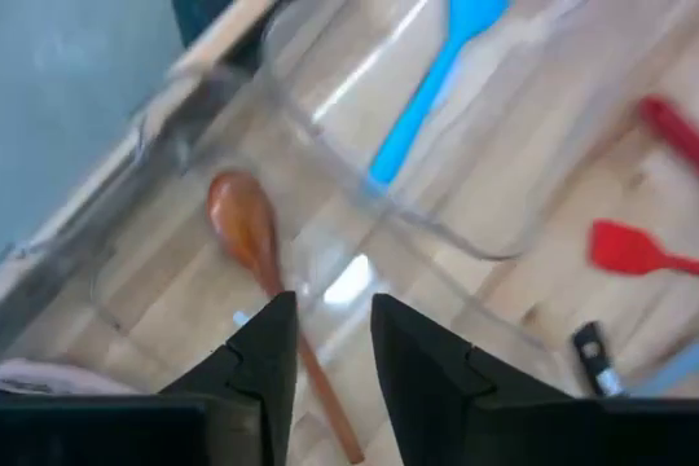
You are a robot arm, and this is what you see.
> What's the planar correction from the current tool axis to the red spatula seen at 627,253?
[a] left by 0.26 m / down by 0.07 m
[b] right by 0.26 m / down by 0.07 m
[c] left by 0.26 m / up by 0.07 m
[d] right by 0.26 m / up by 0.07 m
[b] right by 0.26 m / down by 0.07 m
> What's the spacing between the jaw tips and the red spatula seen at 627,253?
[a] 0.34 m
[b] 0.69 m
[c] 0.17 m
[a] 0.34 m
